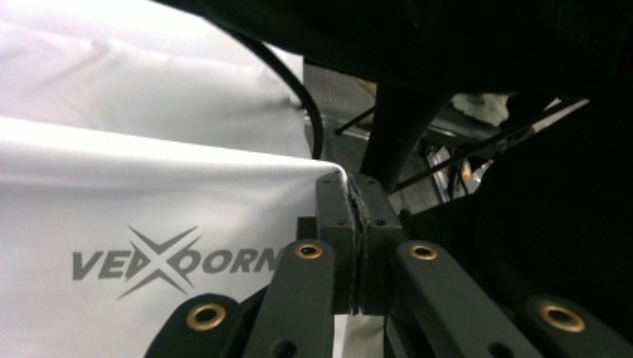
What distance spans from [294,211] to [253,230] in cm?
2.2

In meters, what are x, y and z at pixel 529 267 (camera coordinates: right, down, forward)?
(0.171, 0.071, 0.255)

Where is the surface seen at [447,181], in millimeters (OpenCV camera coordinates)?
(532, 11, 1298)

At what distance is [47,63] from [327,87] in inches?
56.78

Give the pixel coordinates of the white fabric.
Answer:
(151,209)

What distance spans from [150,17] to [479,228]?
14.71 inches

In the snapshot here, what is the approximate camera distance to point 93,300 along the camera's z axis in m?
0.124

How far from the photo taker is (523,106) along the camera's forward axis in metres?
0.975

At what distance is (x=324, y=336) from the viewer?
0.163 feet

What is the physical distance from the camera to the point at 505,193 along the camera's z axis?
0.309m

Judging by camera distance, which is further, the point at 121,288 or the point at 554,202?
the point at 554,202

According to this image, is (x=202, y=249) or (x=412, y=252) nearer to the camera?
(x=412, y=252)

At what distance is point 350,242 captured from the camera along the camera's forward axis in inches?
3.20

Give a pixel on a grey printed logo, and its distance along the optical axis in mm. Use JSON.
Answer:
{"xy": [175, 264], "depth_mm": 144}

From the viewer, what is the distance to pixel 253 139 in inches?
9.79

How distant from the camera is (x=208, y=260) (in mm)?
149

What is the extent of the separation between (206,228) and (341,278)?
0.284 feet

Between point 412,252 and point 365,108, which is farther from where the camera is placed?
point 365,108

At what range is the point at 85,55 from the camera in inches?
9.67
